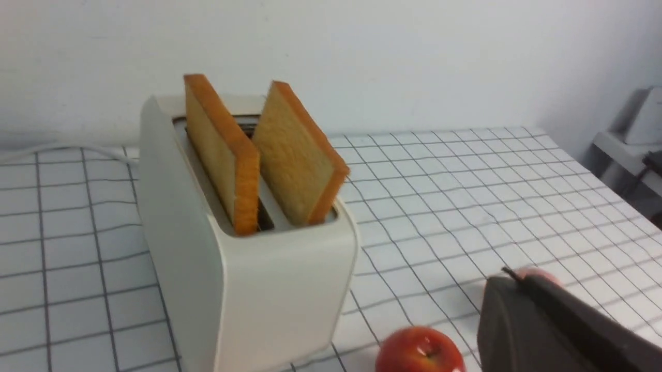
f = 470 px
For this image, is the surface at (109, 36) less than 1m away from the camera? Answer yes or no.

Yes

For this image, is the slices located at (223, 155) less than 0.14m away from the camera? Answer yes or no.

No

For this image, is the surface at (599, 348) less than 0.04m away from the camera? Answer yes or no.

No

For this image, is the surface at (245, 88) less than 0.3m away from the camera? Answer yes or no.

No

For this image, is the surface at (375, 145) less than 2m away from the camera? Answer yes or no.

Yes

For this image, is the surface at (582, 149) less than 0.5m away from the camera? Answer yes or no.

No

